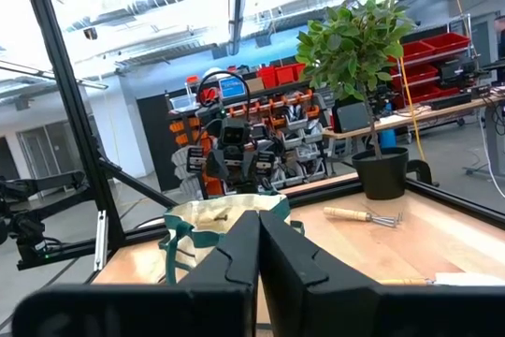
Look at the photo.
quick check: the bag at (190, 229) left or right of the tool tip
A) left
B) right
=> A
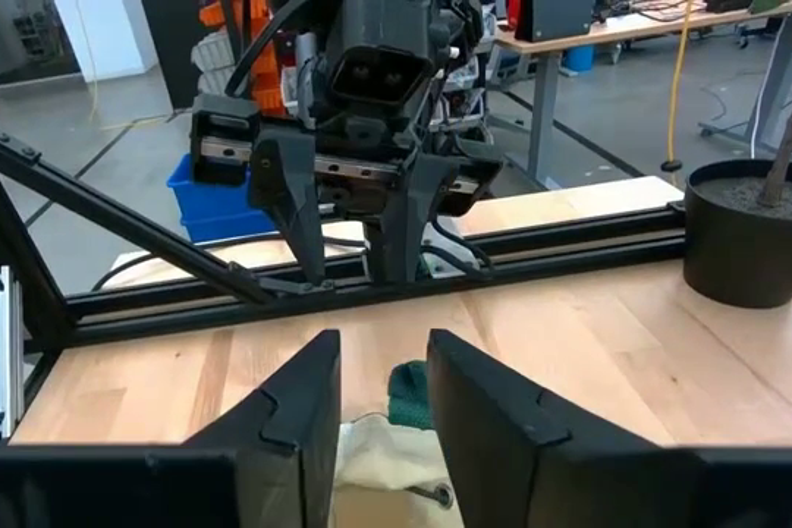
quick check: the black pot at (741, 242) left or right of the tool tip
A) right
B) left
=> A
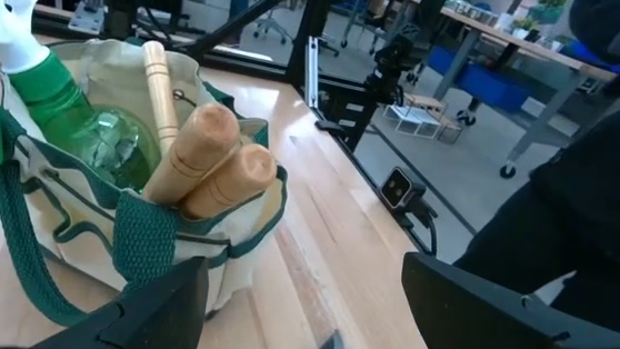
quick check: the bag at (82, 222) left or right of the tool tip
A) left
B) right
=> A
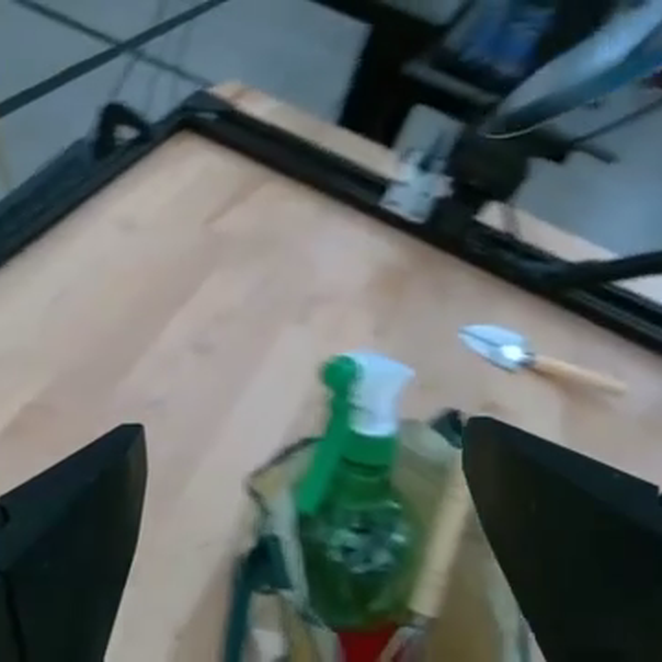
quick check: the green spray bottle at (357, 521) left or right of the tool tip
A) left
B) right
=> B
